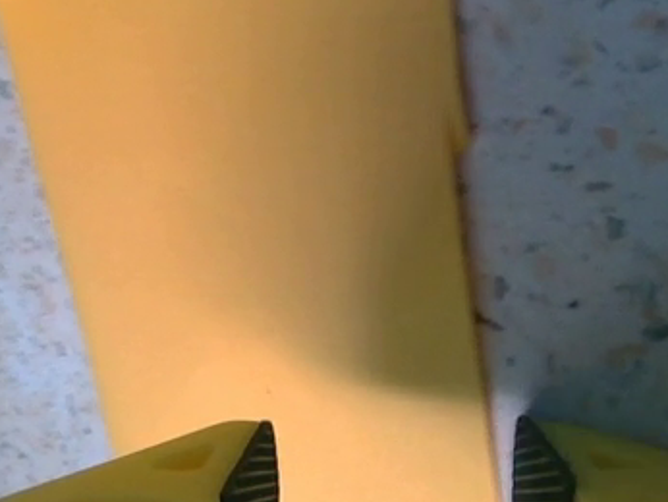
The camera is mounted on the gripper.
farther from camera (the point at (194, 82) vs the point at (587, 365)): the point at (194, 82)
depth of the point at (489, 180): 83 mm
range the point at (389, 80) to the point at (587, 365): 39 mm
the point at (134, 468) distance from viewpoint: 80 mm
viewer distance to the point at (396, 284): 99 mm
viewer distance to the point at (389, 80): 87 mm
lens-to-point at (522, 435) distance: 89 mm
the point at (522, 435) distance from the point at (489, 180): 30 mm
